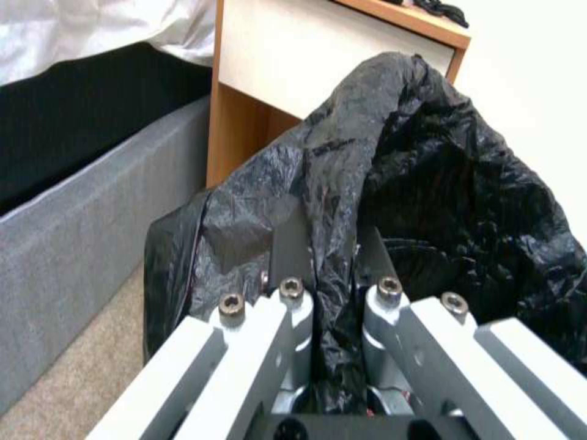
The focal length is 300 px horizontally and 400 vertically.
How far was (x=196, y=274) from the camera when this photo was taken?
0.466ft

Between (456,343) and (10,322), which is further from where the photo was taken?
(10,322)

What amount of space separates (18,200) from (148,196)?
0.202 m

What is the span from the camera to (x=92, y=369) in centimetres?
46.1

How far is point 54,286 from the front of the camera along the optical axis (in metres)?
0.404

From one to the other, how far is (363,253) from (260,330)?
49 mm

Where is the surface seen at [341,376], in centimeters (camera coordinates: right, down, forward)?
(1.5, 3.7, 9.4)

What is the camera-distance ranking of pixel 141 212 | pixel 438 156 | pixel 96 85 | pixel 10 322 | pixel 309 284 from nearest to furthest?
pixel 309 284 < pixel 438 156 < pixel 10 322 < pixel 96 85 < pixel 141 212

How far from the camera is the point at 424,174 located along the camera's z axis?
173mm

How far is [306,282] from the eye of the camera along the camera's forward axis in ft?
0.326

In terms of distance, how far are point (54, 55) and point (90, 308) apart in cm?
30.6

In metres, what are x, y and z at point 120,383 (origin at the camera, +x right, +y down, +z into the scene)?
(-0.269, 0.192, 0.459)

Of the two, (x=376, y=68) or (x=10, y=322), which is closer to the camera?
(x=376, y=68)

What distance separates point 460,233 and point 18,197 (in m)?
0.480

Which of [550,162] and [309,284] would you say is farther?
[550,162]

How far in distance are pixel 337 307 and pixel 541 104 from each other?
81.0 centimetres

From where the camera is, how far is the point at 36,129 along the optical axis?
359 mm

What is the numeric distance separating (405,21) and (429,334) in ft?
1.370

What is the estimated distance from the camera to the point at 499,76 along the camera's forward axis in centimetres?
66.9

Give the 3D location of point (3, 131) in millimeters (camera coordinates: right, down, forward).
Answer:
(-320, -73, 326)

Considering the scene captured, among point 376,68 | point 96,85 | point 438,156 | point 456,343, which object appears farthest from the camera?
point 96,85

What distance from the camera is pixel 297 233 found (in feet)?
0.384

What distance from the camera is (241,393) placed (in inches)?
2.50
